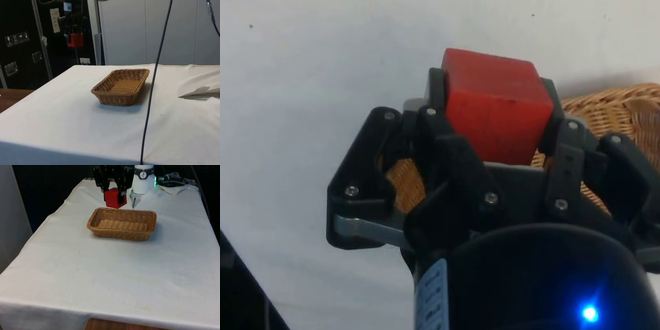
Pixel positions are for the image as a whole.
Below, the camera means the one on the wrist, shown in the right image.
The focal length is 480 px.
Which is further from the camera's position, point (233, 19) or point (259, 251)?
point (259, 251)

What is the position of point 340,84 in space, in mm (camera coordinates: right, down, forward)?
(-105, -86, 514)

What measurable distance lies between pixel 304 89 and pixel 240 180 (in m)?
0.158

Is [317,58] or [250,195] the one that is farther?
[250,195]

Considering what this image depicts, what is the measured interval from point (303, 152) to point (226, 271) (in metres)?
1.222

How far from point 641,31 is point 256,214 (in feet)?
1.621

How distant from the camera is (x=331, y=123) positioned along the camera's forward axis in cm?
54.1

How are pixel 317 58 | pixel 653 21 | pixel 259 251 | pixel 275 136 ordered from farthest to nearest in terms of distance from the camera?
1. pixel 259 251
2. pixel 275 136
3. pixel 317 58
4. pixel 653 21

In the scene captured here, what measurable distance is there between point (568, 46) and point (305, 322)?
552 millimetres

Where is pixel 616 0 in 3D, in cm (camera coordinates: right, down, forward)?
(16.1, -15.1, 45.2)

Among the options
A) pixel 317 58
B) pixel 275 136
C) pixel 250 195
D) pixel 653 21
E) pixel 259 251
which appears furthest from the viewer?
pixel 259 251

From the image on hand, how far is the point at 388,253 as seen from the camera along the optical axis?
65.0 cm

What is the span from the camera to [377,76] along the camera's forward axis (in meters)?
0.506

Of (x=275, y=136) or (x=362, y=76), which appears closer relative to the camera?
(x=362, y=76)

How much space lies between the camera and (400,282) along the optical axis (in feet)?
2.228

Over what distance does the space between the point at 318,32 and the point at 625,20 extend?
0.296 meters

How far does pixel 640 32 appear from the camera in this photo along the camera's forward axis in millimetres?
467

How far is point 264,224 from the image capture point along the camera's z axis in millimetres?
633

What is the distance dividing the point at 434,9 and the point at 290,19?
14.4 cm

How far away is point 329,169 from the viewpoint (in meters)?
0.578

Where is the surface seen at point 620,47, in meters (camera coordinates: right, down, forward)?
(0.174, -0.114, 0.477)

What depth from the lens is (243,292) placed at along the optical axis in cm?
163.0

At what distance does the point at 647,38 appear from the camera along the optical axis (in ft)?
1.542
